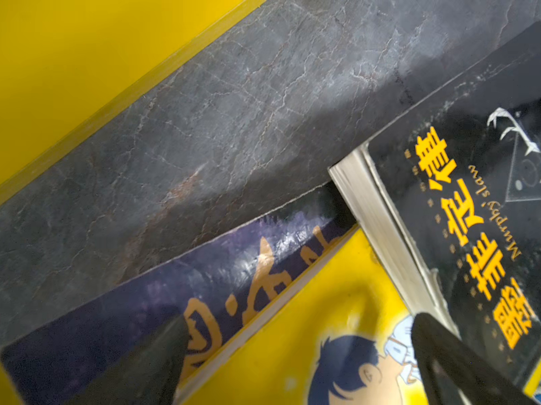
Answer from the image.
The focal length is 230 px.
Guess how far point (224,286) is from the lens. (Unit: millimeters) ~105 millimeters
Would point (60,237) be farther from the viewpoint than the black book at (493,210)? yep
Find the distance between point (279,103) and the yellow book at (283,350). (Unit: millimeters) ~144 millimeters
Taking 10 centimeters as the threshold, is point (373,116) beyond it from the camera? yep
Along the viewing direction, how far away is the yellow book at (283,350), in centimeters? ~9.6 centimeters
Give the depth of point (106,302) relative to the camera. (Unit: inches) ~3.6 inches
